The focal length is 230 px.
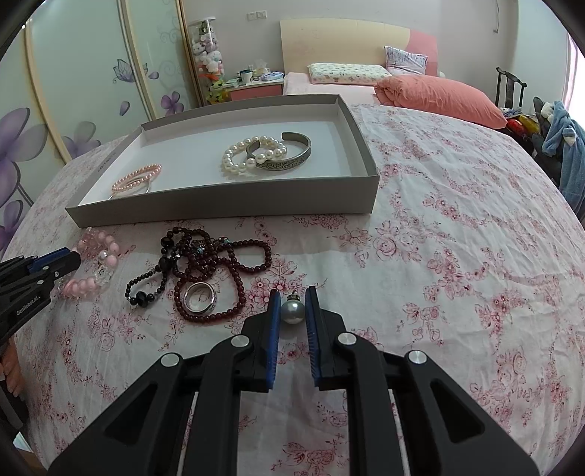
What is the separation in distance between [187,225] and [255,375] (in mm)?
144

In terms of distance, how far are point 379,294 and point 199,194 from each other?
13.6 centimetres

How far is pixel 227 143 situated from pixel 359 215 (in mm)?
186

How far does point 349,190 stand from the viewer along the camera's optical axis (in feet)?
0.487

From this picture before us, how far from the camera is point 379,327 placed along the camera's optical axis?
113 millimetres

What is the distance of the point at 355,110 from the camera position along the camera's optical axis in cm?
31.2

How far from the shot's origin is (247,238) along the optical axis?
16.0cm

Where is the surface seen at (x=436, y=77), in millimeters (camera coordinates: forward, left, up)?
(865, -811, 903)

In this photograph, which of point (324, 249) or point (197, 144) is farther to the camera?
point (197, 144)

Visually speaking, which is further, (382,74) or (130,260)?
(382,74)

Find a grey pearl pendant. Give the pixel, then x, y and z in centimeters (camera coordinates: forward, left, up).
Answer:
(292, 312), at (11.4, 0.0, -3.8)

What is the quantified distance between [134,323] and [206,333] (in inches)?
2.29

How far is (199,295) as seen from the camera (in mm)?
135

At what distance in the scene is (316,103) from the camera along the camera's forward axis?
280 millimetres

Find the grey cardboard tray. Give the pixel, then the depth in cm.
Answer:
[226, 207], 16.3 cm

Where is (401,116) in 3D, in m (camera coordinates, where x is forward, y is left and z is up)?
(0.299, -0.173, 0.193)

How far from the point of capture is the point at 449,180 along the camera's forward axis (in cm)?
19.0

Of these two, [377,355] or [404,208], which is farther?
[404,208]

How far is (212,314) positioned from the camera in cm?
12.3
